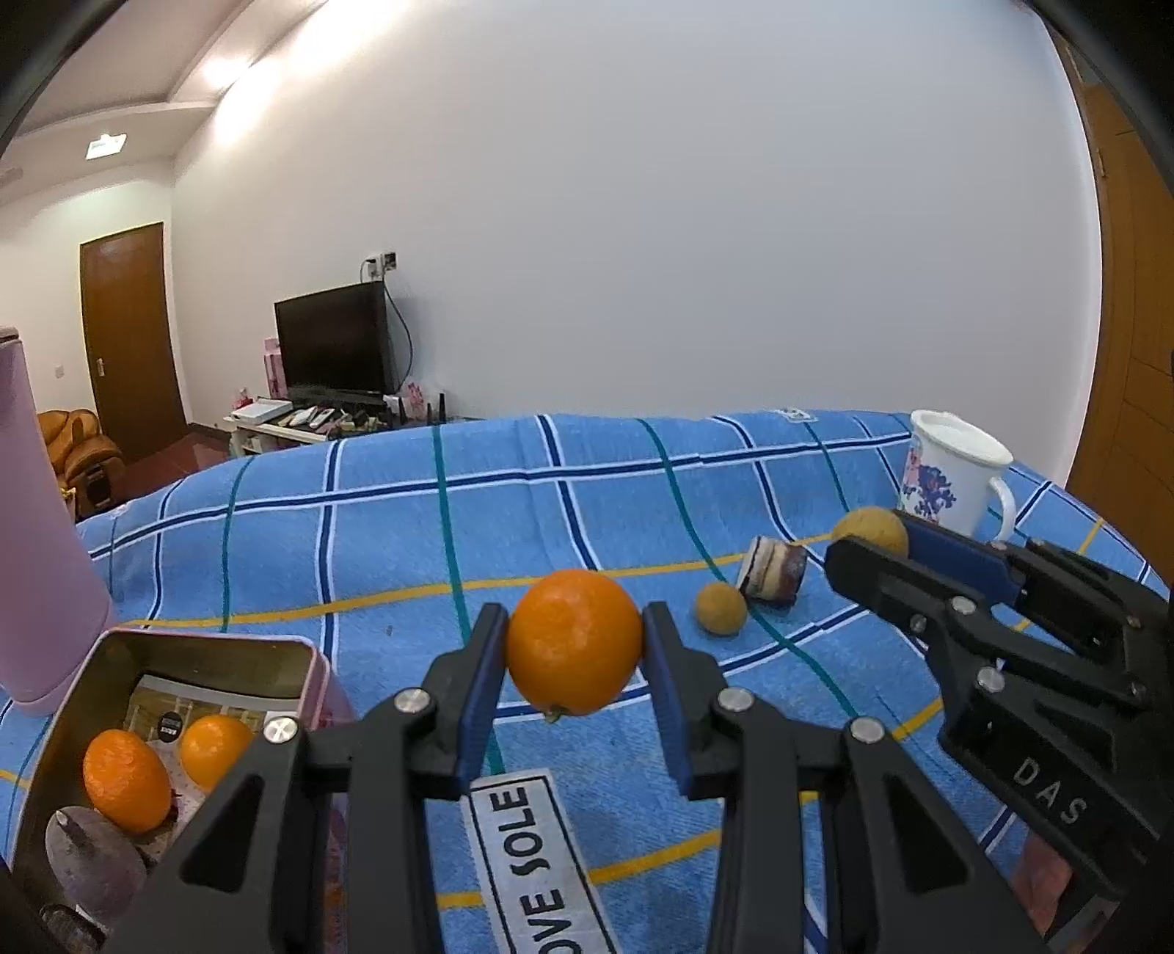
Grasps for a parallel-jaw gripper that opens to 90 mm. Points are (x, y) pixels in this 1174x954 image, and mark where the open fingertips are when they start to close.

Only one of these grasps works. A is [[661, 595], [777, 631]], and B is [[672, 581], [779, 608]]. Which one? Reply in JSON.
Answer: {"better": "A", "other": "slips"}

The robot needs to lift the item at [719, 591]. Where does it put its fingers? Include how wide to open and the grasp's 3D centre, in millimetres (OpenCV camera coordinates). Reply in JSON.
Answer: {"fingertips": [[692, 583], [749, 651]], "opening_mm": 59, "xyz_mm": [76, 60, 224]}

